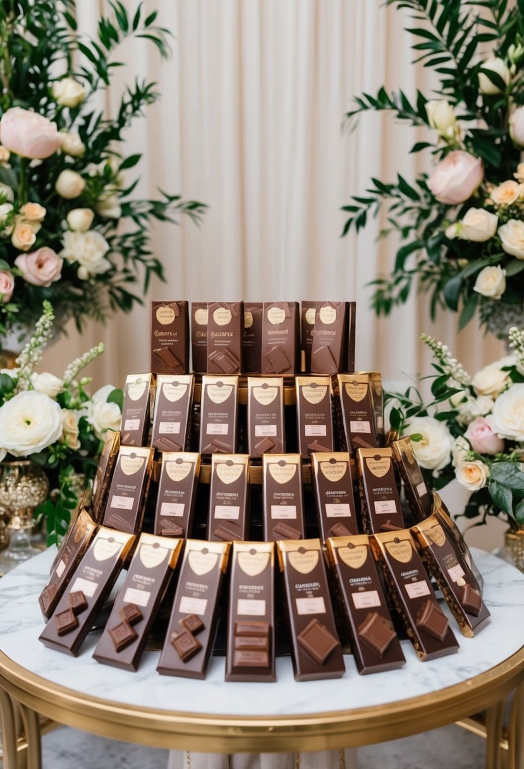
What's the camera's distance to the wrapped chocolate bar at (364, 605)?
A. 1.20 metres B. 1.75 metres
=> A.
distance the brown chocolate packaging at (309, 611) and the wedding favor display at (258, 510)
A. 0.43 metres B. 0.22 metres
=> B.
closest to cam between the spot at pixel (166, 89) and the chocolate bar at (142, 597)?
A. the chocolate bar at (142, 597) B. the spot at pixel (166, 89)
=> A.
